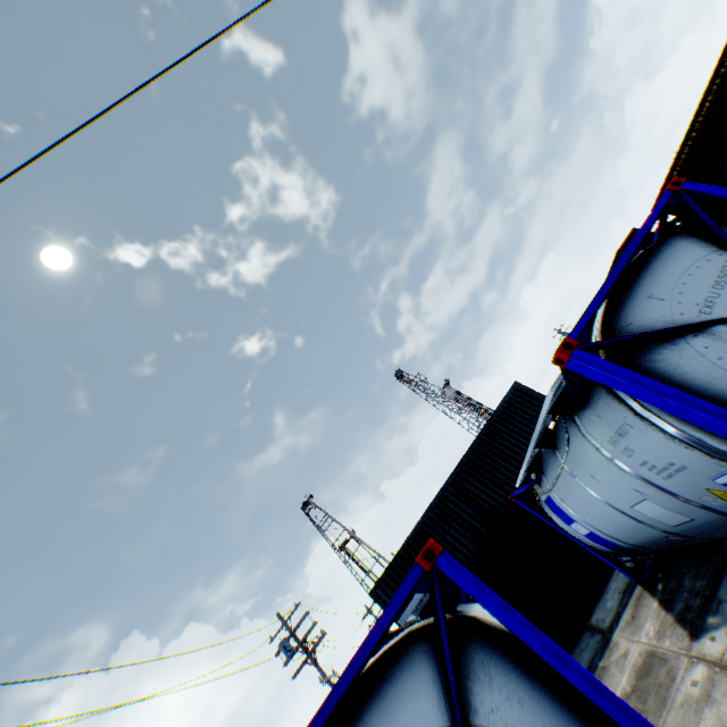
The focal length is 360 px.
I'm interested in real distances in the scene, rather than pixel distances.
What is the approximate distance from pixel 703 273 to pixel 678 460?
1.96 m

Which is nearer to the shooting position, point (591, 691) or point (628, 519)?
point (591, 691)

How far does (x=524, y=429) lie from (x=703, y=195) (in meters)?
14.6

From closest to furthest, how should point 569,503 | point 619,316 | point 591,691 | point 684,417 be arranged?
point 591,691, point 684,417, point 619,316, point 569,503

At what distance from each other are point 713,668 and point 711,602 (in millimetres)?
1092

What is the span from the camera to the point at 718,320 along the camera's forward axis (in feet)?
11.3

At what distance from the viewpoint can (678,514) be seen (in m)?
4.64

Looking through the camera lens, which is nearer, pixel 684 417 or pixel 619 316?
pixel 684 417

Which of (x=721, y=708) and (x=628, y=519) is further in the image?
(x=628, y=519)

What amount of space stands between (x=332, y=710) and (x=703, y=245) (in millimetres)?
5725

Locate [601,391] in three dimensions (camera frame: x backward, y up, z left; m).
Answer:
(-4.13, -0.32, -2.71)

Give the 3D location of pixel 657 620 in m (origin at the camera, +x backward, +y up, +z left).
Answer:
(-6.35, -4.49, -5.13)

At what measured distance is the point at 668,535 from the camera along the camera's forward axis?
5.47 metres

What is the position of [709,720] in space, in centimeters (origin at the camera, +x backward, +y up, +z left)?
(-403, -396, -383)

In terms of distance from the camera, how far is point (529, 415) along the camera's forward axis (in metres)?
17.8

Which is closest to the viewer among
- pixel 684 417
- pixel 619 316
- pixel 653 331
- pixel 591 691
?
pixel 591 691

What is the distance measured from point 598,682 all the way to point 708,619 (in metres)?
4.40

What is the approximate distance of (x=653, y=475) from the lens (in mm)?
4270

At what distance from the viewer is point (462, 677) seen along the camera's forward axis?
2.71 m

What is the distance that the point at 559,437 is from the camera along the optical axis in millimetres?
5945

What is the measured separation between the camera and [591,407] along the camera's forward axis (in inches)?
177

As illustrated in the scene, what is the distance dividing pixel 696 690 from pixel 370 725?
15.1 ft

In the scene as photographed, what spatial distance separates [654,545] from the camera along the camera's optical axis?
6.23 m
